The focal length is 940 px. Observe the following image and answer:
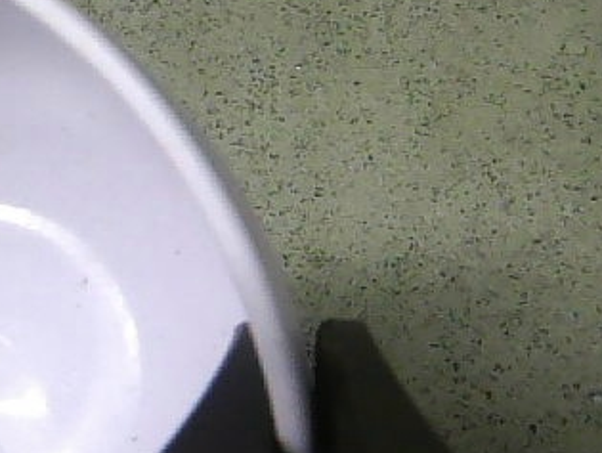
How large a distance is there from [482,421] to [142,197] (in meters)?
0.223

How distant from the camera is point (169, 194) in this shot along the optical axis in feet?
0.484

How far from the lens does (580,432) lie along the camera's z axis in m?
0.339

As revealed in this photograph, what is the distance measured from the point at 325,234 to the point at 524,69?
115mm

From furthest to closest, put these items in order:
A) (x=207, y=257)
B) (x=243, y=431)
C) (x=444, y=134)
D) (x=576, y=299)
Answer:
(x=444, y=134), (x=576, y=299), (x=207, y=257), (x=243, y=431)

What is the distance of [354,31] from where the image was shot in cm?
41.5

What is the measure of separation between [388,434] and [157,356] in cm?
7.6

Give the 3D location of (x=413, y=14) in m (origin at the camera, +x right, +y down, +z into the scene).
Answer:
(0.050, -0.095, 0.418)

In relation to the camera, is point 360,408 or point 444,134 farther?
point 444,134

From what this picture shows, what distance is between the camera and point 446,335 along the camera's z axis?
1.166ft

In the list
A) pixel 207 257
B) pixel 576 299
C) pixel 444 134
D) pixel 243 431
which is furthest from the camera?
pixel 444 134

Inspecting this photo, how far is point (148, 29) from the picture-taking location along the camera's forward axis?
0.420 meters

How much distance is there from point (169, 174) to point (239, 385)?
0.175 ft

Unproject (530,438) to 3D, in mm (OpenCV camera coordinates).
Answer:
(80, 74, 339)

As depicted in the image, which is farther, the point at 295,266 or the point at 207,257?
the point at 295,266

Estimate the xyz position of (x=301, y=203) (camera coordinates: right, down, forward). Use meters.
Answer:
(0.000, -0.009, 0.380)

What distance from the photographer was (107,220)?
6.24 inches

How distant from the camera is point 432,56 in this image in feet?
1.338

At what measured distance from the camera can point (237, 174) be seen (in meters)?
0.388

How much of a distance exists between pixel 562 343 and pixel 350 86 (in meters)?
0.137

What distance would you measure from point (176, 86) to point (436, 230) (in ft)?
0.422

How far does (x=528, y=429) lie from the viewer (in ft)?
1.116

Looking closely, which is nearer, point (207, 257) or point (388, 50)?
point (207, 257)
